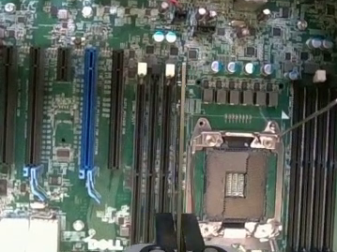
Seen from the camera, the empty processor socket seen at (236, 183) lies at a depth of 11.7 in.
Seen from the camera, the surface at (324, 12) lies at a depth of 11.8 in.
The distance between the camera and the surface at (273, 227) comes out to 11.9 in.
